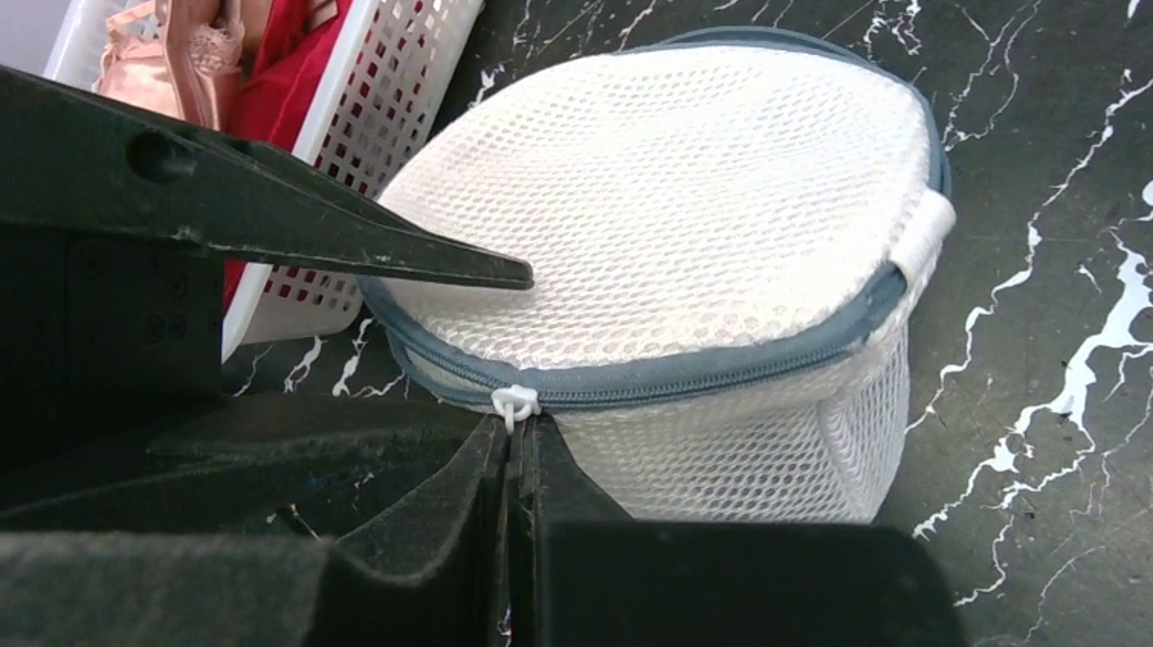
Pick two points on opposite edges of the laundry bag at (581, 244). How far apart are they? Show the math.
Actual size ≈ 13.7 cm
Edges: (381, 199), (908, 318)
Apparent size = √((908 − 381)² + (318 − 199)²) = 540 px
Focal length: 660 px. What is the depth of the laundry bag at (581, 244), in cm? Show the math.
Depth = focal length × actual size ÷ apparent size = 660 × 13.7 ÷ 540 = 16.7 cm
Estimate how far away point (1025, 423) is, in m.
0.238
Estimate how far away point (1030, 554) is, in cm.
23.1
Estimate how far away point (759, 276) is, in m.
0.140
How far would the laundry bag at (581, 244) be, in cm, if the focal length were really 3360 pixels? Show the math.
Depth = focal length × actual size ÷ apparent size = 3360 × 13.7 ÷ 540 = 85.2 cm
